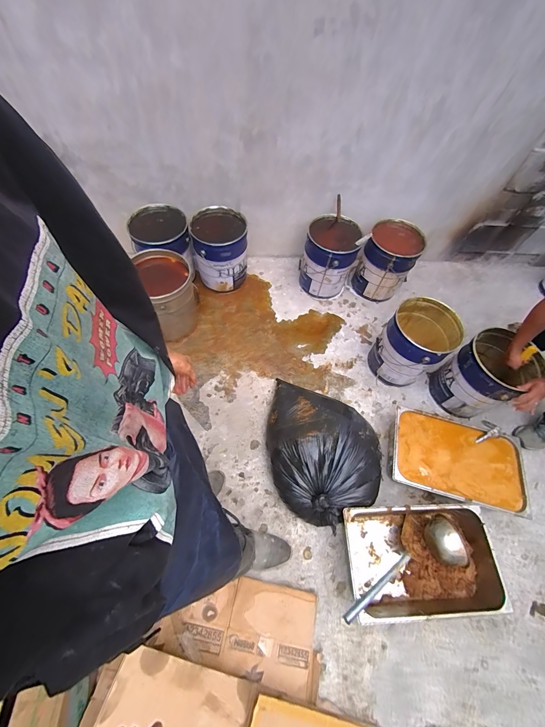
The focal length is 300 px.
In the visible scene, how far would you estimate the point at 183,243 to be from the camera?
1.415 metres

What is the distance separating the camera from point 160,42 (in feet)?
3.052

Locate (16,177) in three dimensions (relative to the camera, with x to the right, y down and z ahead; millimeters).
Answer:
(-179, -131, 200)

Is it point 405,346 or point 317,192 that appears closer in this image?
point 405,346

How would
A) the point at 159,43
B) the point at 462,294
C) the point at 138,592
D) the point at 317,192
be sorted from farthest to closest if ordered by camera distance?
1. the point at 462,294
2. the point at 317,192
3. the point at 159,43
4. the point at 138,592

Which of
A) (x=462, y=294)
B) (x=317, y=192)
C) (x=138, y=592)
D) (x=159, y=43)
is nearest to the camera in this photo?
(x=138, y=592)

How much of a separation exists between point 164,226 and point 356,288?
1062 millimetres

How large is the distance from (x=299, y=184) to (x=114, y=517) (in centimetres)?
151.6

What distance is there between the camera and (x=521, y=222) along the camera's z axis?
4.843 feet

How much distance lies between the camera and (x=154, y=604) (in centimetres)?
28.0

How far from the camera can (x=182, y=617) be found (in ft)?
3.173

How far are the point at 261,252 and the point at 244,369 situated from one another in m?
0.743

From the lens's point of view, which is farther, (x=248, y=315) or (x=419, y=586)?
(x=248, y=315)

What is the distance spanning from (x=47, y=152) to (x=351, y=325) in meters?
1.474

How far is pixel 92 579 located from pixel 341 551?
106.7 cm

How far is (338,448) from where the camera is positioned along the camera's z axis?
1110 mm

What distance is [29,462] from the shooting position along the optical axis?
0.588 feet

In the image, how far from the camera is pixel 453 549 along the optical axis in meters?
0.994

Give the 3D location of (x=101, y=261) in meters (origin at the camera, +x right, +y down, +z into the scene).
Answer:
(-0.162, -0.098, 0.276)

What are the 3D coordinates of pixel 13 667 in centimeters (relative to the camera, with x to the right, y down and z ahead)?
(-16.9, 19.8, 20.0)

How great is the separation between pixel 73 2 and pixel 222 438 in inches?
60.01

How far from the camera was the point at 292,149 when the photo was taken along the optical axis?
4.067 ft

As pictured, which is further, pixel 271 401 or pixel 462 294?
pixel 462 294
